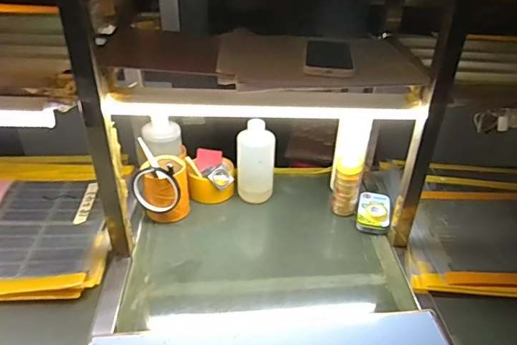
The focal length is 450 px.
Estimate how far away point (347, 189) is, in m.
0.902
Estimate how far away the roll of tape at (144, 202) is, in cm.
84.1
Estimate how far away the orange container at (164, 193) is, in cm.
88.0
